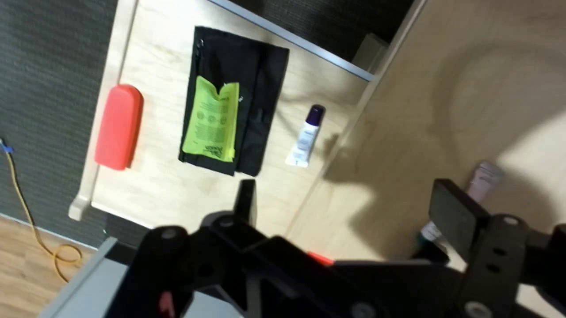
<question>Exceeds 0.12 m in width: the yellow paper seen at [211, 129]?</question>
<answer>No.</answer>
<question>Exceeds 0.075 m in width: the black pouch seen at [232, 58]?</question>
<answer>Yes.</answer>
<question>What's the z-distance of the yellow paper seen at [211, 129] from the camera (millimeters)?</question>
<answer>375 mm.</answer>
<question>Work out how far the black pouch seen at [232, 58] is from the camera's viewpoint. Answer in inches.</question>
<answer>Roughly 14 in.</answer>
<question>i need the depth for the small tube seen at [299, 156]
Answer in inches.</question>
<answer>About 16 in from the camera.</answer>
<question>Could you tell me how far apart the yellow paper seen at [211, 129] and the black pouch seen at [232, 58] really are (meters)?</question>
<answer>My estimate is 0.08 m.</answer>
